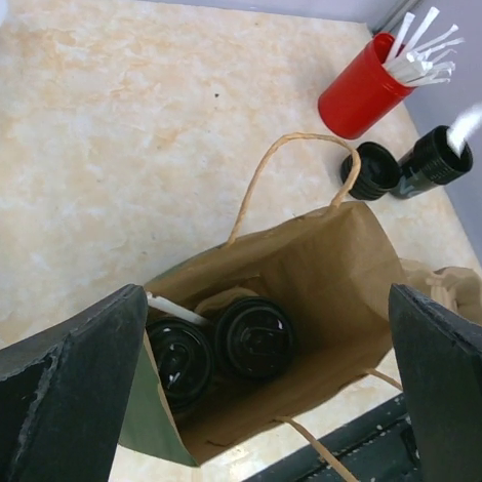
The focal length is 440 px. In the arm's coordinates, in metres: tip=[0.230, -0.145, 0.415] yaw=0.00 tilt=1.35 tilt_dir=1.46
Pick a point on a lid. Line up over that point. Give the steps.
Lid: pixel (259, 332)
Going straight down, the gripper lands at: (103, 401)
Gap right in the image ≈ 0.128 m
Gap up in the image ≈ 0.063 m
Image right, in the arm's axes = (cos(yaw), sin(yaw)) = (cos(0.00), sin(0.00)) = (1.000, 0.000)
Image up, in the arm's axes = (-sin(yaw), cos(yaw)) = (0.000, 1.000)
Move = gap right × image right + gap up × image up = 0.128 × (1.000, 0.000) + 0.063 × (0.000, 1.000) = (0.128, 0.063) m
New position = tip + move = (0.230, -0.145) + (0.128, 0.063) = (0.358, -0.082) m
Distance to move = √(0.128² + 0.063²) = 0.143 m
Lined up to begin with (within 0.02 m)? 0.143 ≥ 0.02, so no
